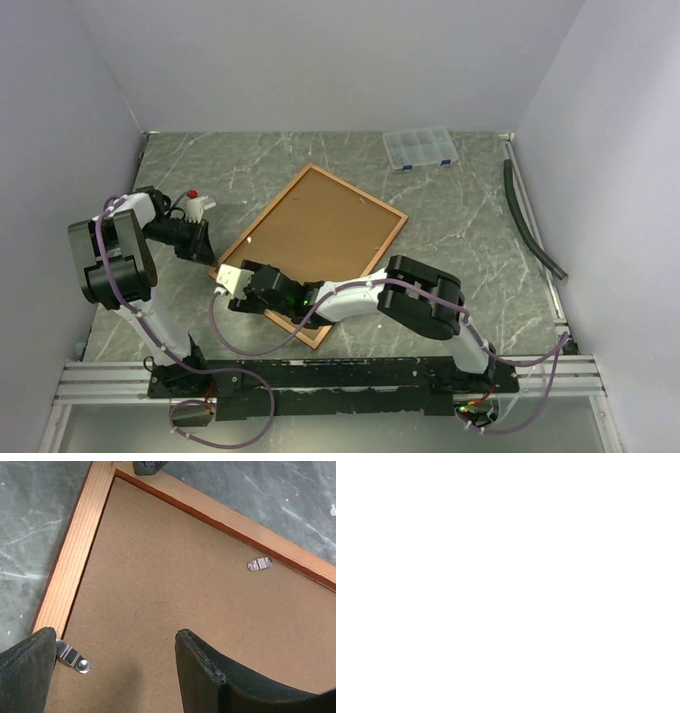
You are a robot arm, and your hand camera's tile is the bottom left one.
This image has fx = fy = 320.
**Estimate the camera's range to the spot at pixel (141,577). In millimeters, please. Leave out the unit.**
186

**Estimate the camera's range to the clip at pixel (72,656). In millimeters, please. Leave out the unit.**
152

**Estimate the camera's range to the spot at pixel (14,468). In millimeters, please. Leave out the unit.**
173

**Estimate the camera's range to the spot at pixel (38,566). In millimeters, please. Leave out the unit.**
170

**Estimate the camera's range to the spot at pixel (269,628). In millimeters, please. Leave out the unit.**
232

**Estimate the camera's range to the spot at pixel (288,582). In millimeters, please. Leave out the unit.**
251

